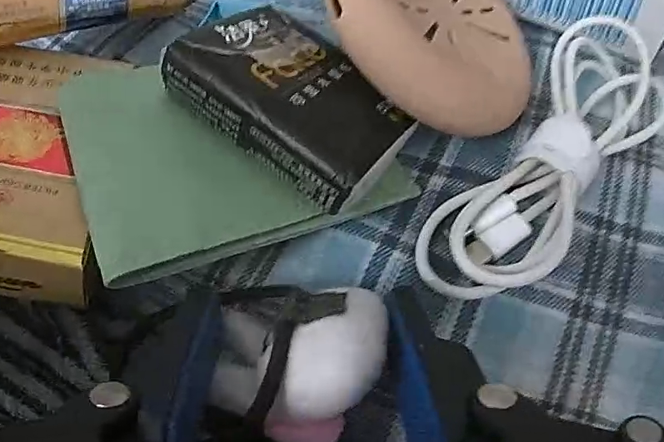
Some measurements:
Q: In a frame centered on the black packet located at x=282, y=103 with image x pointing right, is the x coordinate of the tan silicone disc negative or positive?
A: Positive.
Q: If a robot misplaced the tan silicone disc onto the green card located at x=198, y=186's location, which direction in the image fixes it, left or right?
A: Right.
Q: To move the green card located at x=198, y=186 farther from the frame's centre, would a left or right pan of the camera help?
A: Right.
